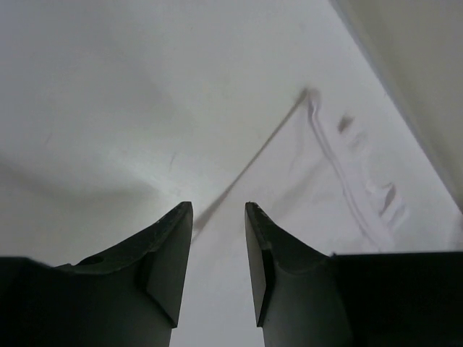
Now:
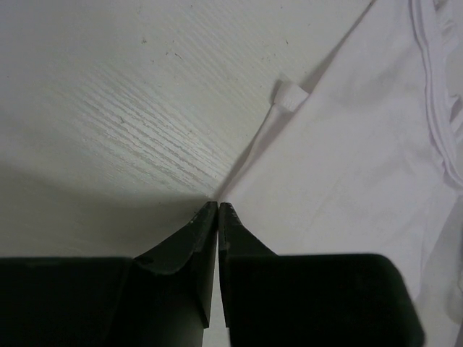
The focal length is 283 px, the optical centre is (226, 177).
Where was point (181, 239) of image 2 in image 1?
on the gripper
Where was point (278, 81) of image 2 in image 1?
hidden
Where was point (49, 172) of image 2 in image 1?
out of view
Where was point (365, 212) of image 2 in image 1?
hidden
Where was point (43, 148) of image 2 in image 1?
out of view
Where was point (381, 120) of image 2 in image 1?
hidden
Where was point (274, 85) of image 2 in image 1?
hidden
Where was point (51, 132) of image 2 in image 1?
out of view
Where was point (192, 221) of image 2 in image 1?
on the gripper
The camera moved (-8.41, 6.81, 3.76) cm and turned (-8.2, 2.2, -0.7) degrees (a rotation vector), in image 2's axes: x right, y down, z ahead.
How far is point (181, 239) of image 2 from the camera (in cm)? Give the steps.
Same point in image 1: it moves with the camera, so can't triangulate
Estimated depth ≈ 9.4 cm
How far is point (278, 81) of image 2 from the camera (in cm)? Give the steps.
Same point in image 1: hidden, so can't triangulate
Estimated depth ≈ 17.1 cm
